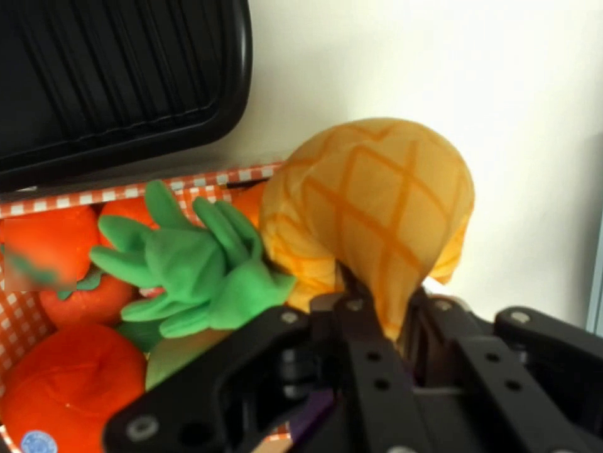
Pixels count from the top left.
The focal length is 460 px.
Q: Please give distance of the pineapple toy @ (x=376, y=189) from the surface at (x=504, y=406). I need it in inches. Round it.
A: 3 inches.
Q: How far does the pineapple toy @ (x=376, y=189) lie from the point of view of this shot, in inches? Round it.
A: 6 inches.
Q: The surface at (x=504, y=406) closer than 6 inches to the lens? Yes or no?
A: Yes.
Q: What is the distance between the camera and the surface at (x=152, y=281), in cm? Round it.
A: 17 centimetres.
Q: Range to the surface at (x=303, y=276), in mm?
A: 164 millimetres.
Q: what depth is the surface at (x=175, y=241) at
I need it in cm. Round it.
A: 16 centimetres.
